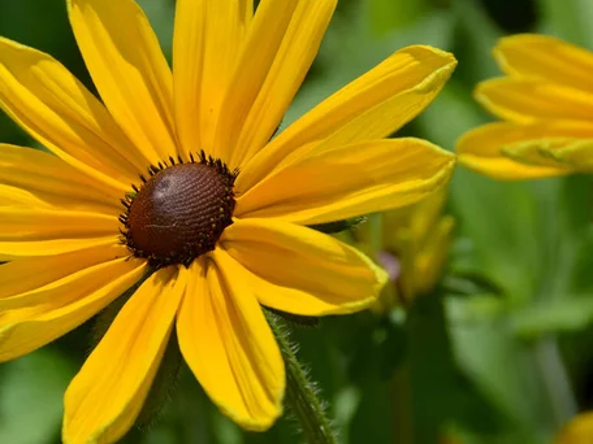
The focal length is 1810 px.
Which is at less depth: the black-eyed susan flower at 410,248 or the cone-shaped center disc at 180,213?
The cone-shaped center disc.

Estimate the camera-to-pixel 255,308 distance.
245 mm.

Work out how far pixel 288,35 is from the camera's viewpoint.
266 mm.

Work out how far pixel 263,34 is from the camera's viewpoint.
267 mm.

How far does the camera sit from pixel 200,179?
271 mm.

